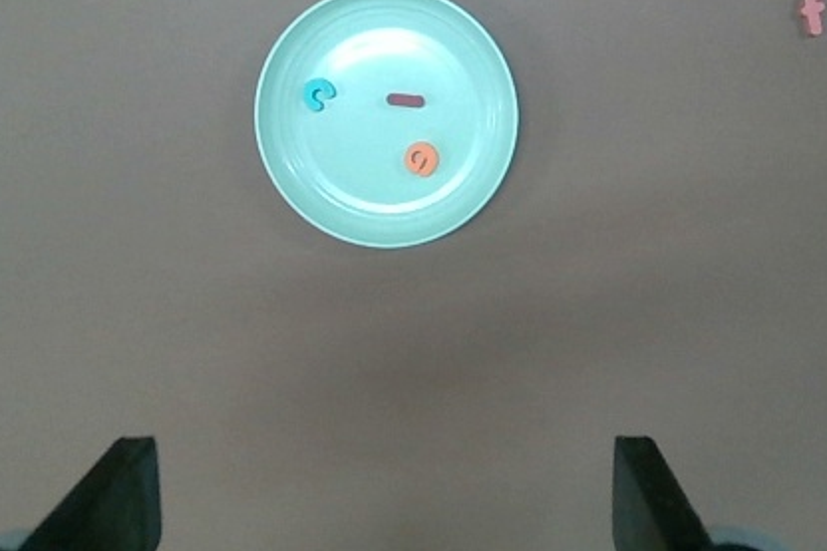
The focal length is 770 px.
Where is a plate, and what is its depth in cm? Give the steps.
Location: (384, 98)
Opposite edges: (255, 116), (517, 116)
Size in pixels = 517 - 255 = 262 px
True size ≈ 19.7 cm
Distance = focal length × true size / size in pixels = 770 × 19.7 / 262 = 57.9 cm
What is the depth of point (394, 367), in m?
0.62
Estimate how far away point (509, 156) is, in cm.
57.8
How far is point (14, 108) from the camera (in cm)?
60.3
